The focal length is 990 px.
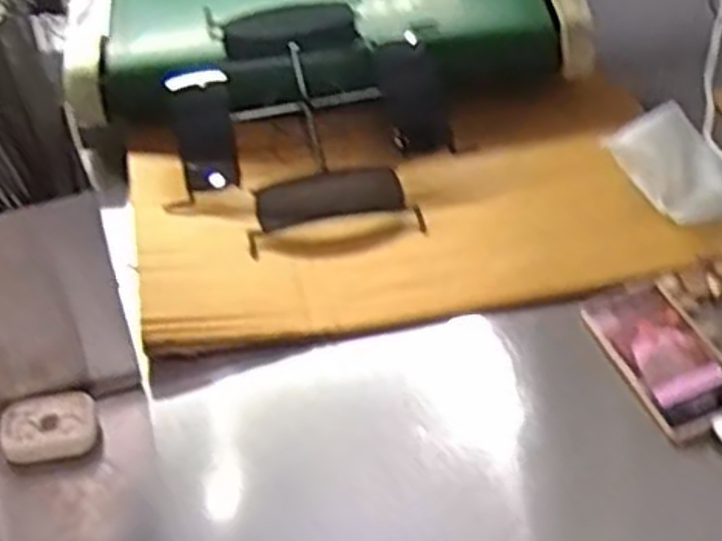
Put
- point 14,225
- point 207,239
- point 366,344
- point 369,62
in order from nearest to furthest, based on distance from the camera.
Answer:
point 14,225 < point 207,239 < point 369,62 < point 366,344

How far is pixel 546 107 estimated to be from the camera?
3.622ft

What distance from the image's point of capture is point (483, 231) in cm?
98.3

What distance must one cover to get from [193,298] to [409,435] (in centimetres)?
78.4

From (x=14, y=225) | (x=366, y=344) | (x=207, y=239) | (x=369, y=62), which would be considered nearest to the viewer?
(x=14, y=225)

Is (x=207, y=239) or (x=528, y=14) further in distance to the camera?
(x=528, y=14)

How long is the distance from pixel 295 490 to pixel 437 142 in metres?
0.738

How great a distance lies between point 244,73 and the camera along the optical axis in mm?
1067

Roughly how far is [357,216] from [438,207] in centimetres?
8.5

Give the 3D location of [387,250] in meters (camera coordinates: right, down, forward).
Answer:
(0.026, -0.020, 0.967)

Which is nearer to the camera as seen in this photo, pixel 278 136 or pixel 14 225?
pixel 14 225

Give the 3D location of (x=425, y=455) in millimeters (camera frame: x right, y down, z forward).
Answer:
(103, 299, 1635)

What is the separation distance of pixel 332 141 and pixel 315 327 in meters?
0.254

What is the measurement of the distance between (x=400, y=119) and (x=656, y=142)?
0.269 meters

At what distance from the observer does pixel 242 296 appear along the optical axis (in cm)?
91.4

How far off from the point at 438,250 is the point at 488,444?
0.762 m

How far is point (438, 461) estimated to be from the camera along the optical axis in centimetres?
163.2

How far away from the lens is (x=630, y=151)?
40.15 inches

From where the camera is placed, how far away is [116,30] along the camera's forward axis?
1123 mm

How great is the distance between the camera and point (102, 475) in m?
0.817

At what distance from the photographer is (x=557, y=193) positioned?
1013 millimetres

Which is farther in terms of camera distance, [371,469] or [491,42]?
[371,469]

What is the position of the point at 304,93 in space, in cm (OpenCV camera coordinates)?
(-6.1, -19.1, 106.1)
